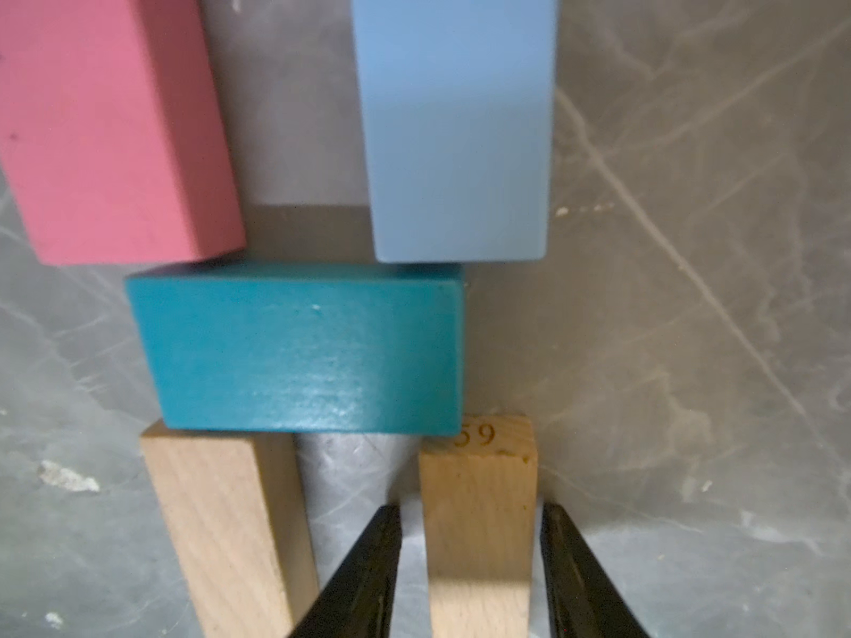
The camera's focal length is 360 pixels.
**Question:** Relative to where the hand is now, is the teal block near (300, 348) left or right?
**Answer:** left

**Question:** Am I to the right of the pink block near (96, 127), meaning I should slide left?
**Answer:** yes

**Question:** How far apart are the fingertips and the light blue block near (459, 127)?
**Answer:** The fingertips are 3.5 inches from the light blue block near (459, 127).

